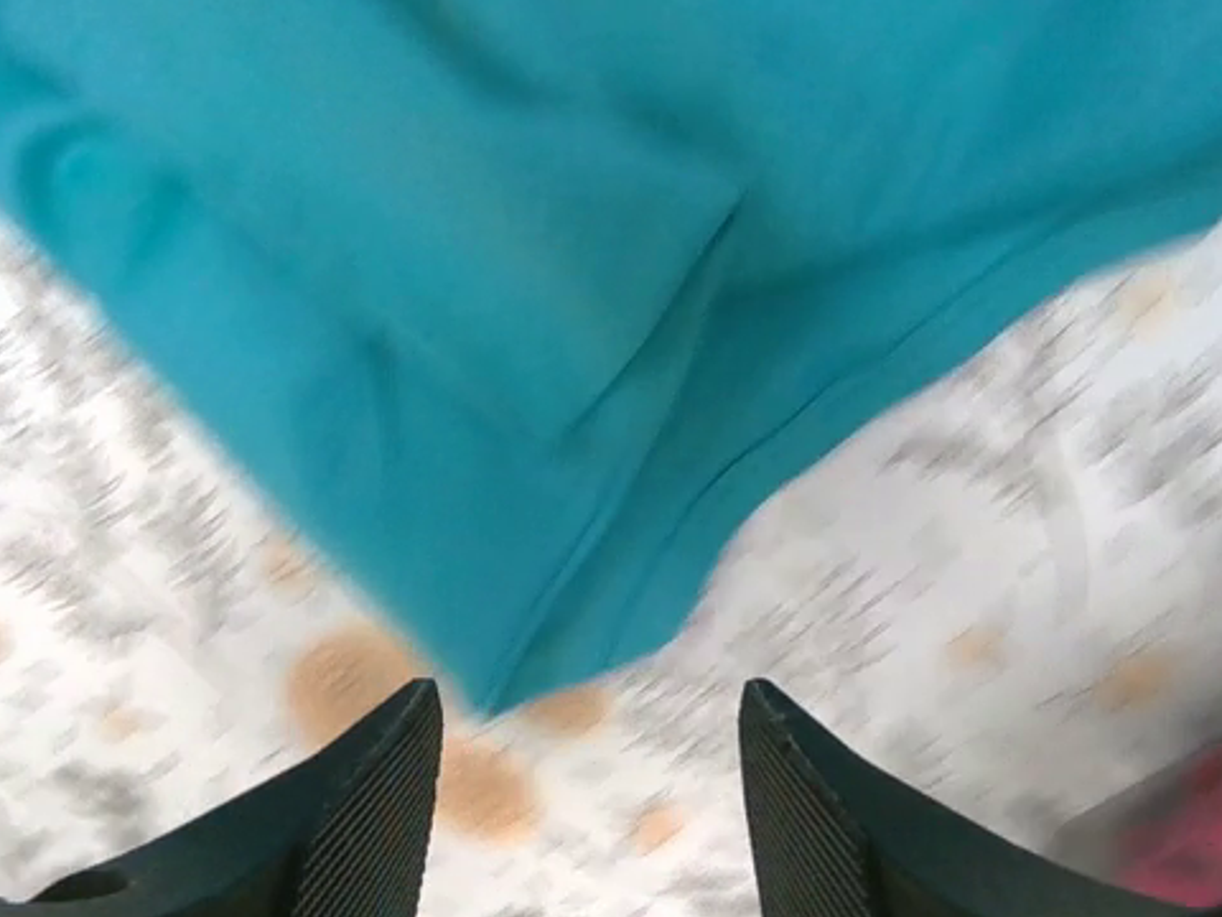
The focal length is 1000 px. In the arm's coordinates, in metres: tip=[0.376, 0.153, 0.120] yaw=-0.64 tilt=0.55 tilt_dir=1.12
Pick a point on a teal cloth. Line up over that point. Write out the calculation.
Teal cloth: at (548, 253)
Spot straight below the gripper: (639, 520)
Gap right in the picture ≈ -0.020 m
Gap up in the picture ≈ 0.061 m
Picture right, in the arm's axes = (cos(yaw), sin(yaw)) = (cos(-0.64), sin(-0.64)) = (0.802, -0.597)
Picture up, in the arm's axes = (-sin(yaw), cos(yaw)) = (0.597, 0.802)
Move = gap right × picture right + gap up × picture up = -0.020 × (0.802, -0.597) + 0.061 × (0.597, 0.802) = (0.020, 0.061) m
Target = tip + move = (0.376, 0.153) + (0.020, 0.061) = (0.396, 0.214) m
Distance to move = √(0.020² + 0.061²) = 0.064 m
Lined up already (within 0.02 m)? 0.064 ≥ 0.02, so no
